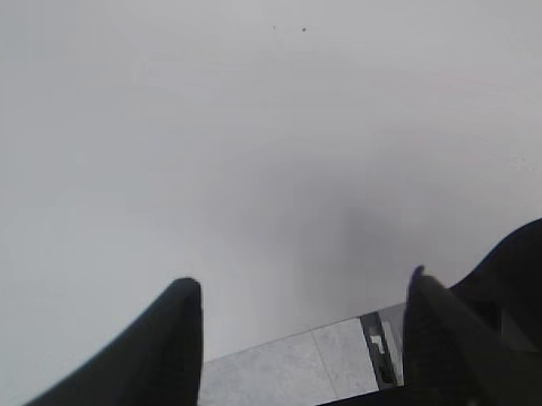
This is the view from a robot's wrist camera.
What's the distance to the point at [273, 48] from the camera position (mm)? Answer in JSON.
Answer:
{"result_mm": 275}
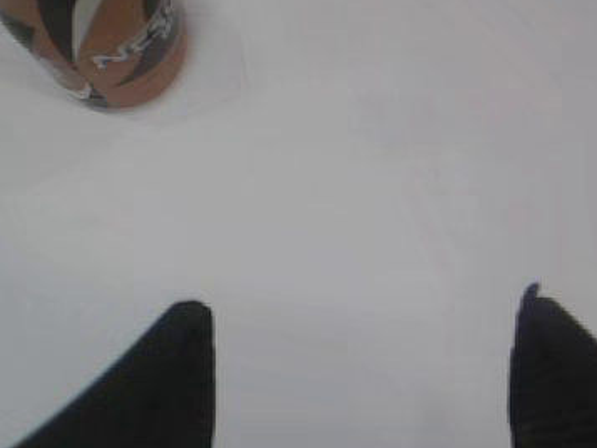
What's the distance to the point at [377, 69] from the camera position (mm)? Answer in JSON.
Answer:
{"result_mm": 346}
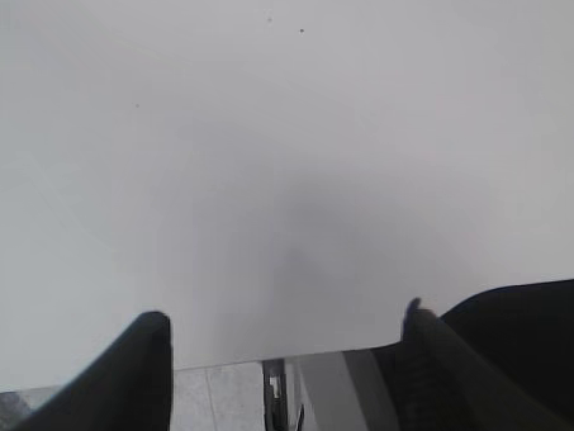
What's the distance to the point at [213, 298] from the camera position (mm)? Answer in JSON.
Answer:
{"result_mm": 305}
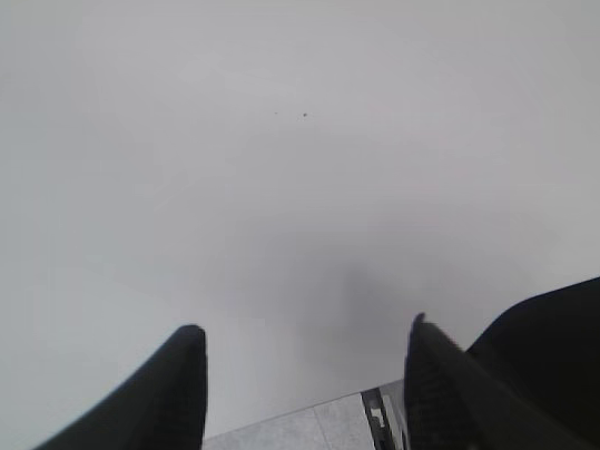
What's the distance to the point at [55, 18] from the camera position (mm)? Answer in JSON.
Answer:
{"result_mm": 276}
